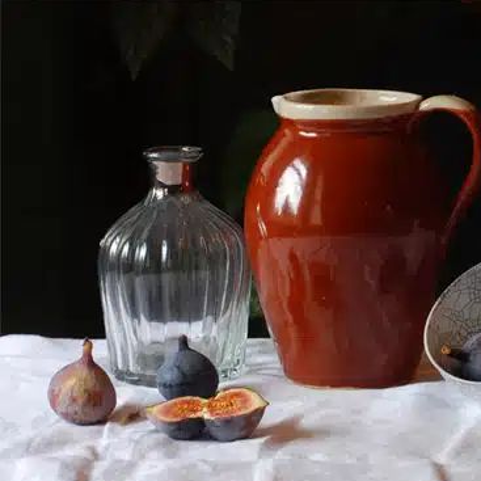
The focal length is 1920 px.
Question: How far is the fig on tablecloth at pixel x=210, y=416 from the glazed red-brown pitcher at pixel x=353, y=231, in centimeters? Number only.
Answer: 18.5

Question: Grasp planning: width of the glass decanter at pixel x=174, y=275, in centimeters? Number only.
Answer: 11.9

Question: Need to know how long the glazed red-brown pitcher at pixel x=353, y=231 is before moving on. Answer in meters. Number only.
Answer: 0.227

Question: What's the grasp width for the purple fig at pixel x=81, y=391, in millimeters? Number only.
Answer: 49

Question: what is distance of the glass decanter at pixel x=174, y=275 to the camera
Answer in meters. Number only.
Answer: 1.523

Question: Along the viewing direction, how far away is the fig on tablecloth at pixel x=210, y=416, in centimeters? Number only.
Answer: 137.8

